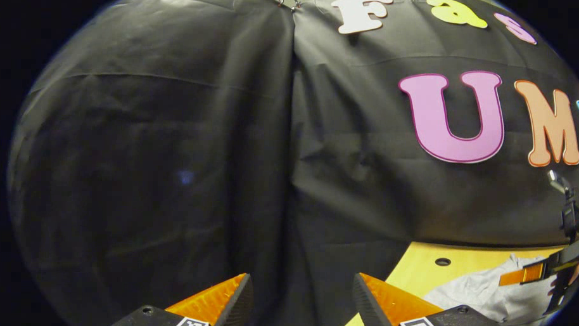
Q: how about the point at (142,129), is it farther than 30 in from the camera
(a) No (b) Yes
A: a
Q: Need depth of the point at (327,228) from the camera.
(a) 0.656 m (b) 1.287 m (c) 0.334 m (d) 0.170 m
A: a
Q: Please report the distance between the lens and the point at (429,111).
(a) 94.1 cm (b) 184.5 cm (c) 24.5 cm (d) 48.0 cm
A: d
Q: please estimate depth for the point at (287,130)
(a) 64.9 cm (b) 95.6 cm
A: a
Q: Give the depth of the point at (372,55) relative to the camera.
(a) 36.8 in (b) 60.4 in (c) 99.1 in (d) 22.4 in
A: d
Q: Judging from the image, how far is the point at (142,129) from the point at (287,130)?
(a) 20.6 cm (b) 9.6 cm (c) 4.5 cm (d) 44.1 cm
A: d
